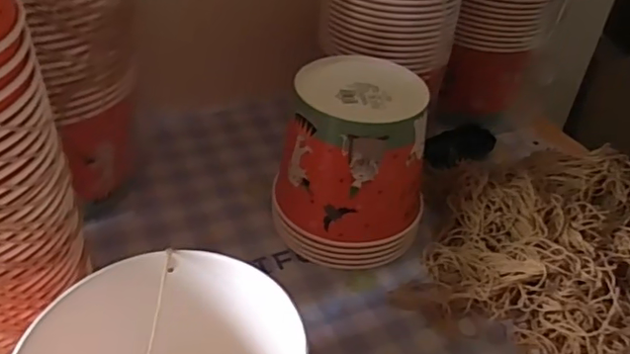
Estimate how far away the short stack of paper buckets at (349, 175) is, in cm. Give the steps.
Edge pixels: (349, 55), (349, 269)
True size ~ 21.7 cm
Apparent size = 269 - 55 = 214 px
Focal length ~ 560 px
Distance = focal length * true size / apparent size = 560 * 21.7 / 214 = 56.8 cm
